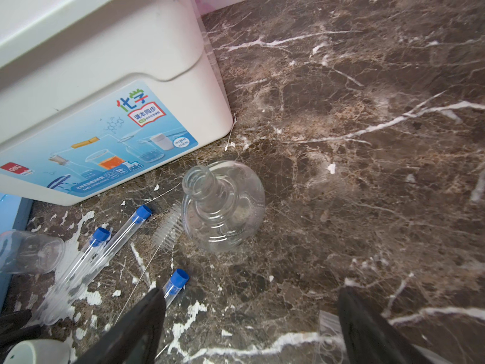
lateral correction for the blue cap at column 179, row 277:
Left.
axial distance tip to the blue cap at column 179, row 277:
0.08 m.
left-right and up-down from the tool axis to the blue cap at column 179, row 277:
Left by 0.07 m; down by 0.08 m.
